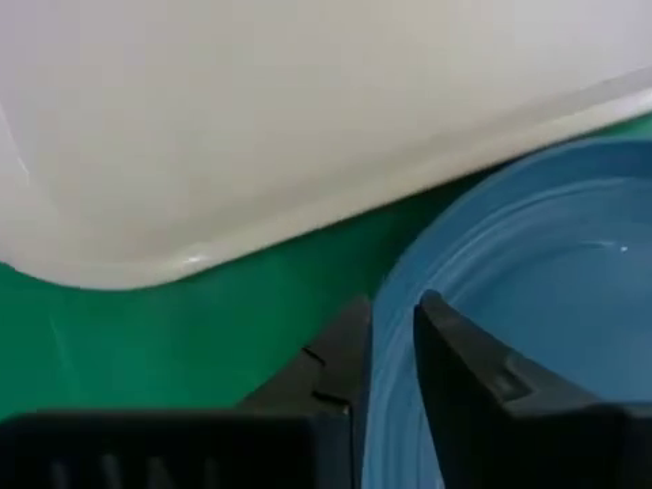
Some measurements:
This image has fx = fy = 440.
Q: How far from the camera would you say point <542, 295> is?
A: 174 millimeters
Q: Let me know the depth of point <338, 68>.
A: 183 millimeters
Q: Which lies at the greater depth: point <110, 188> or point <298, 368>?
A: point <110, 188>
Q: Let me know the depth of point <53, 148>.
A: 176 millimeters
